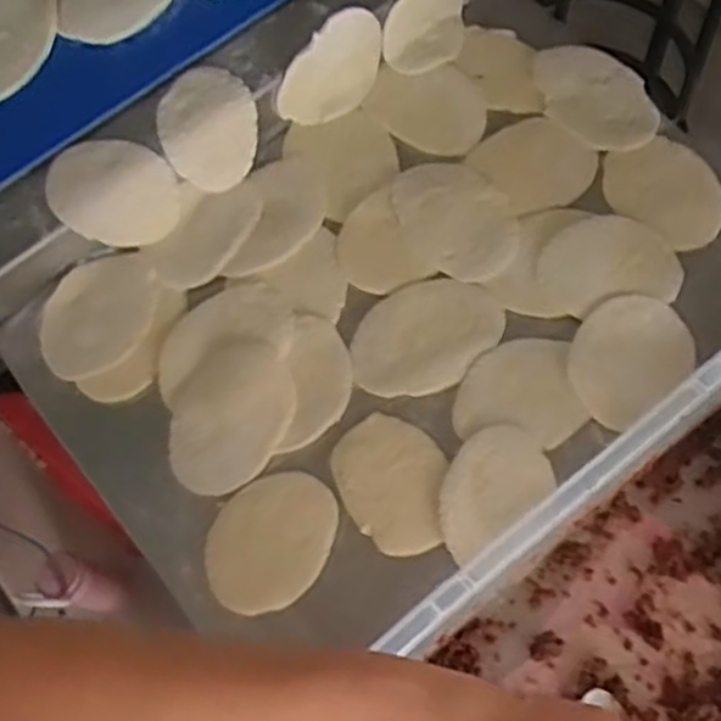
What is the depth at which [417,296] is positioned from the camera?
2.006 feet

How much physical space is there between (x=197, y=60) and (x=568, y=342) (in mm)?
326

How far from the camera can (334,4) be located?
0.628 metres

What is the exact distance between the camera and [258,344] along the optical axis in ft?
1.970

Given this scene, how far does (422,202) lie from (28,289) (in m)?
0.279

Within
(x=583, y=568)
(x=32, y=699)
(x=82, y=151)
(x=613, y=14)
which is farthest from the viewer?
(x=613, y=14)

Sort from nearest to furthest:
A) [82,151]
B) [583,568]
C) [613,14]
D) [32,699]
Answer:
[32,699]
[583,568]
[82,151]
[613,14]

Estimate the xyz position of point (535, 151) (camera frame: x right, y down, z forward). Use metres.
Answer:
(0.126, -0.151, 0.632)

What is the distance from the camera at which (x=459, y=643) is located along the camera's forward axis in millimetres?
525

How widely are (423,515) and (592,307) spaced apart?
0.185m

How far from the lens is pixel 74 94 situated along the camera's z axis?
0.614 m

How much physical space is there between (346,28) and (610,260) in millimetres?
245

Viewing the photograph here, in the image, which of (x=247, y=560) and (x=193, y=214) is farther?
(x=193, y=214)

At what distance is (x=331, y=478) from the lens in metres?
0.574

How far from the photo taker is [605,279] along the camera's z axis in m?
0.599

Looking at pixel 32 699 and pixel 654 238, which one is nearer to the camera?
pixel 32 699

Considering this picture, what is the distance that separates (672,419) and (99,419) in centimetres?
37.2

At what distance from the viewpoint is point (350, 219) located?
24.69 inches

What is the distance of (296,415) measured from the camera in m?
0.588

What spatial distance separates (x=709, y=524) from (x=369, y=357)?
24.6cm

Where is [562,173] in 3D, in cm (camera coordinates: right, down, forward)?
(14.5, -13.4, 62.9)

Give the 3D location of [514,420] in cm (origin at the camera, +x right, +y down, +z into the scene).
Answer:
(10.2, 4.0, 57.7)

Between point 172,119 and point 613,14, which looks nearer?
point 172,119
